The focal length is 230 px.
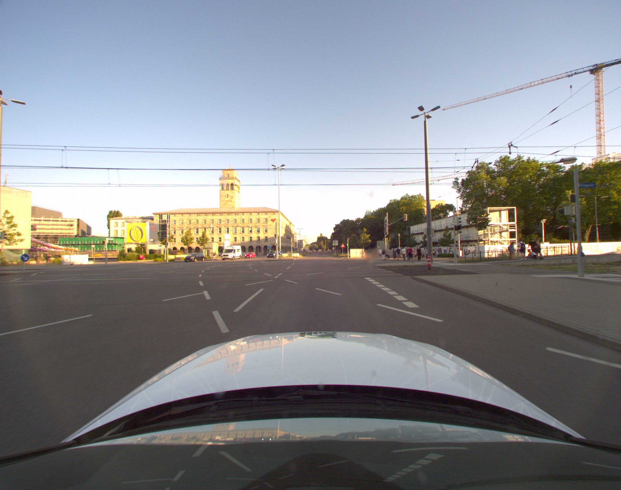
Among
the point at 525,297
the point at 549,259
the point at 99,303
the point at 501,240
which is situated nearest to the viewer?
the point at 525,297

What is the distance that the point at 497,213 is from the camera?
43346 millimetres

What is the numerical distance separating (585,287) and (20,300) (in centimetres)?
1695

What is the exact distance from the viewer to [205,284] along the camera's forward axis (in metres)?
10.0

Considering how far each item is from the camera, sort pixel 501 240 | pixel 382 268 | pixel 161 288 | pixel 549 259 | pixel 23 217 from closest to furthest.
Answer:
pixel 161 288
pixel 382 268
pixel 549 259
pixel 501 240
pixel 23 217

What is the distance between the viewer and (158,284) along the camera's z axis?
34.3ft

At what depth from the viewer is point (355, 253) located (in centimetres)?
4552

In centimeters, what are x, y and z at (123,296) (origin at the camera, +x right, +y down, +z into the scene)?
(-633, 173, 768)

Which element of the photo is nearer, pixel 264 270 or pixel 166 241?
pixel 264 270

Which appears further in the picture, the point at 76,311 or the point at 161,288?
the point at 161,288

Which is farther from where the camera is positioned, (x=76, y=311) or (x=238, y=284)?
(x=238, y=284)

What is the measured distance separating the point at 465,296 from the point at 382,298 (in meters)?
2.33

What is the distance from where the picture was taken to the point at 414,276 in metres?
10.3

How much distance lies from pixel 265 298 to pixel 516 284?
313 inches

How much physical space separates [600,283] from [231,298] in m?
12.0

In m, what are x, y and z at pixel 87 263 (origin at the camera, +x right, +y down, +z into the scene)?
(-34.62, 3.03, 35.38)

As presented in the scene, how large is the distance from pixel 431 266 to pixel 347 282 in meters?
9.91

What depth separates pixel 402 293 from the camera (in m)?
7.17

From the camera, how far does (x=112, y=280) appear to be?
485 inches

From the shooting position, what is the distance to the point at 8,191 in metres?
41.2

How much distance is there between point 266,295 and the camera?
7.33 metres

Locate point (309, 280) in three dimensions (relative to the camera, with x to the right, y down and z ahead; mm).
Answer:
(-250, 1654, 10600)

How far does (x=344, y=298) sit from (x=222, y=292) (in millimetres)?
4219
